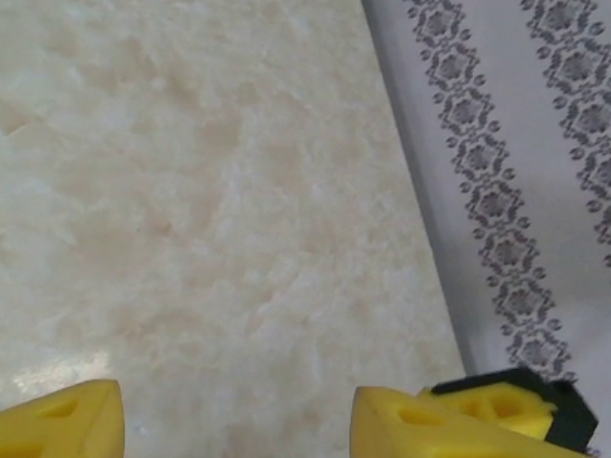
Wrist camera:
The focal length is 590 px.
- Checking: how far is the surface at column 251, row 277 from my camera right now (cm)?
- around 52.1 cm
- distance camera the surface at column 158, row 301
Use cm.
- around 44.5 cm
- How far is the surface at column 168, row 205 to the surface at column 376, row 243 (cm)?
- around 27.6 cm
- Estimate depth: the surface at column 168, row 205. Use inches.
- around 18.6 in
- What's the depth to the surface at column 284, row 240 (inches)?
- around 22.1 in
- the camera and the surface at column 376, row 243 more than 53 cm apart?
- yes
